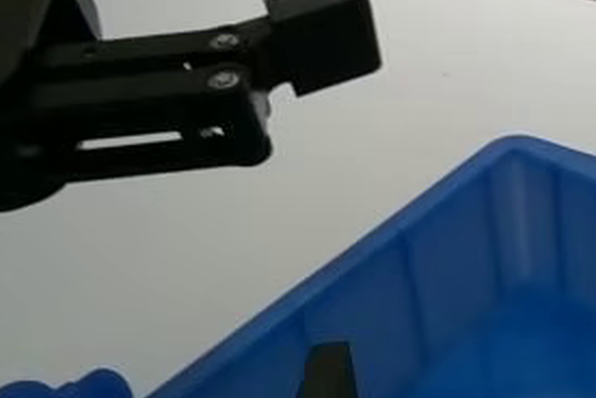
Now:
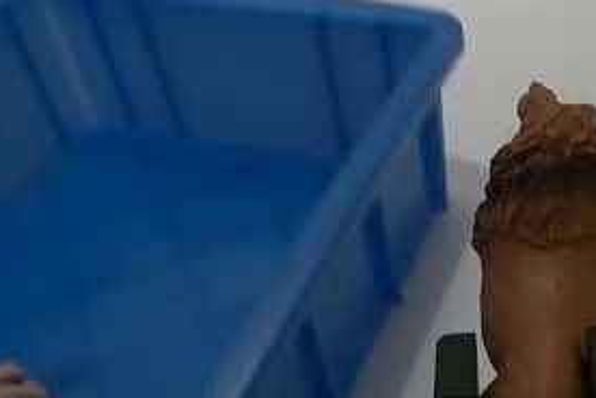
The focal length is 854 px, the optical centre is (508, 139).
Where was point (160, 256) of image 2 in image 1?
out of view
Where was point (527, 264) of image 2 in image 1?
out of view
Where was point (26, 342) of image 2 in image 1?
out of view
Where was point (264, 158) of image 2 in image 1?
out of view
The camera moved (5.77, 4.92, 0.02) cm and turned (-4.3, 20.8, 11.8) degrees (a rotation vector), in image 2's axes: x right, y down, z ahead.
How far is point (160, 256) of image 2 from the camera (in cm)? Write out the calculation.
In image 1: out of view, so can't triangulate
Depth ~ 29.9 cm
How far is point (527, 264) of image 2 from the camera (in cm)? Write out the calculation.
In image 1: out of view, so can't triangulate
Depth ~ 17.4 cm
